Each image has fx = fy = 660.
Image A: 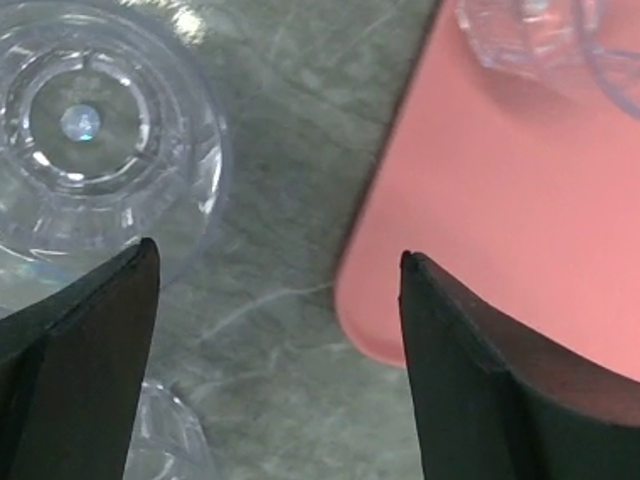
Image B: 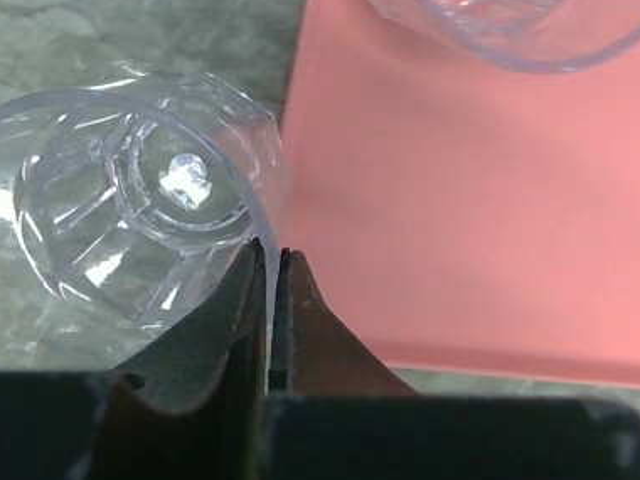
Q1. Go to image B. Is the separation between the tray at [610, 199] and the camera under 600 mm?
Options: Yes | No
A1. Yes

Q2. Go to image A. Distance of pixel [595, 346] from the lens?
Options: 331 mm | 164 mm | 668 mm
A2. 331 mm

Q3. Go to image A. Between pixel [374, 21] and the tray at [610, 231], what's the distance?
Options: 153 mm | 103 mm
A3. 153 mm

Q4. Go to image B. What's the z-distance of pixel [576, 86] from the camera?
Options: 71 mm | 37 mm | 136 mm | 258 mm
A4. 258 mm

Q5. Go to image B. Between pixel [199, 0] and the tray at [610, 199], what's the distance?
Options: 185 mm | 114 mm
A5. 185 mm

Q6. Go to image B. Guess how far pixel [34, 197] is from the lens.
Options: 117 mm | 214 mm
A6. 214 mm

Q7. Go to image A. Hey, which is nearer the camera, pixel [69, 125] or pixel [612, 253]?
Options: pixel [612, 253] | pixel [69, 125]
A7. pixel [69, 125]

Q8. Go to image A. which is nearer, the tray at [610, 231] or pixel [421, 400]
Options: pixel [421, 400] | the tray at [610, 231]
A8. pixel [421, 400]

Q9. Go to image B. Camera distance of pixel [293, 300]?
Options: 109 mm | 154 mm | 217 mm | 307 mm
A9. 109 mm

